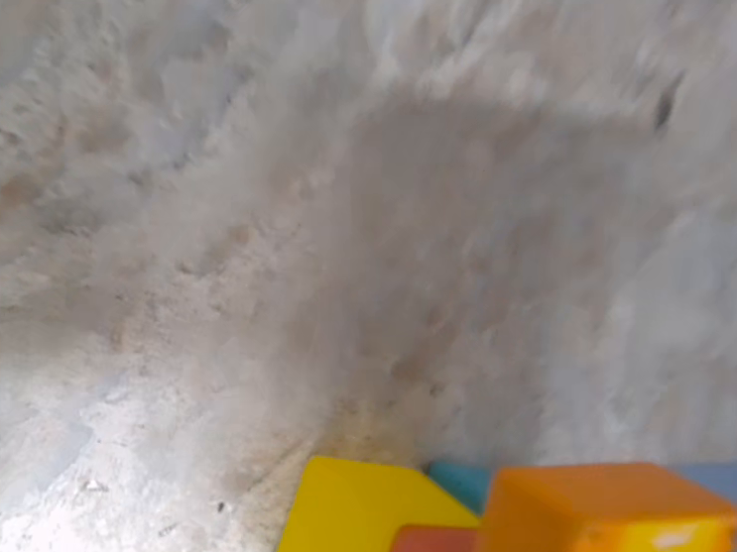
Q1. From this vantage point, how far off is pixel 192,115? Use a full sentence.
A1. In camera coordinates, pixel 192,115 has a depth of 11.3 centimeters.

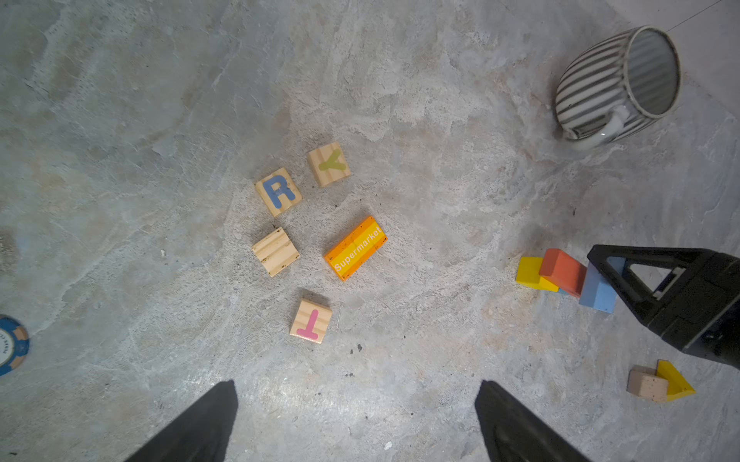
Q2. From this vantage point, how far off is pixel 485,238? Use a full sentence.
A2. In camera coordinates, pixel 485,238 has a depth of 30.7 centimeters.

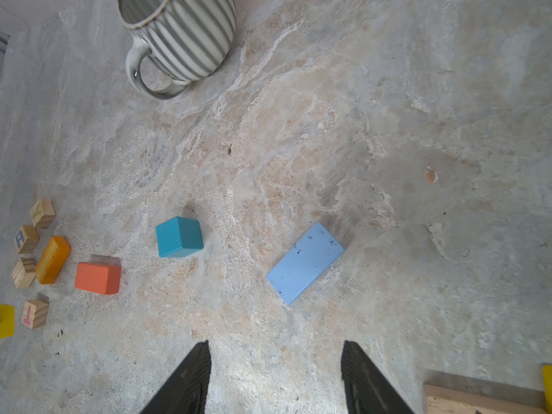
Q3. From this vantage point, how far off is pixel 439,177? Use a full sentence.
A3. In camera coordinates, pixel 439,177 has a depth of 16.8 centimeters.

